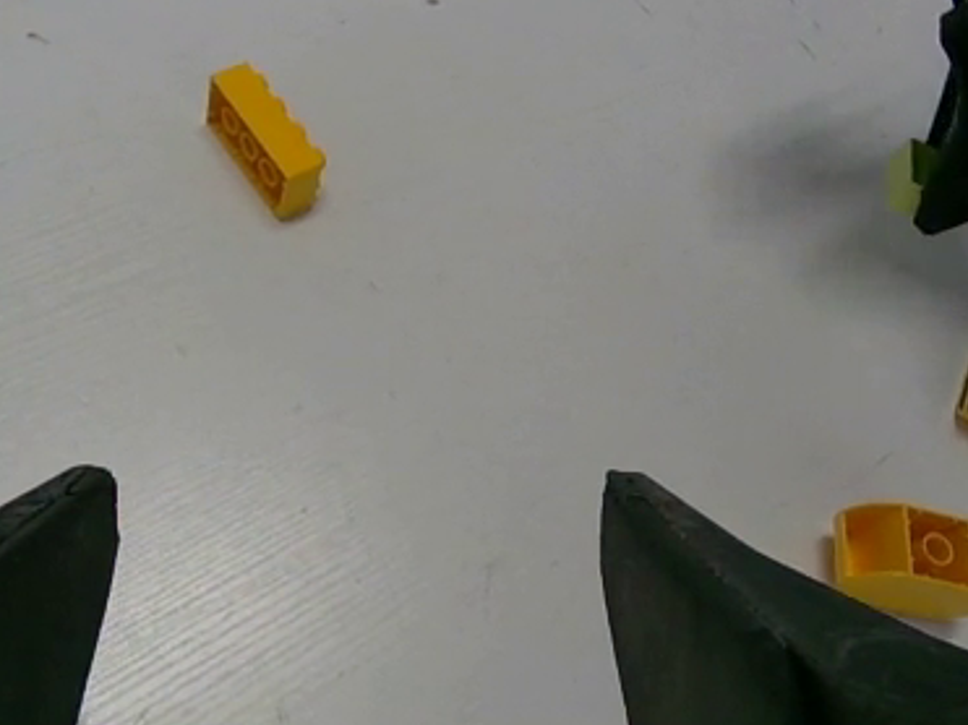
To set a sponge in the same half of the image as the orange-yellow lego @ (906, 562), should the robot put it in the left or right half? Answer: Right.
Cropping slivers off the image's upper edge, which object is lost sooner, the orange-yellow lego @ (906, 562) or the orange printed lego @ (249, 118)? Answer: The orange printed lego.
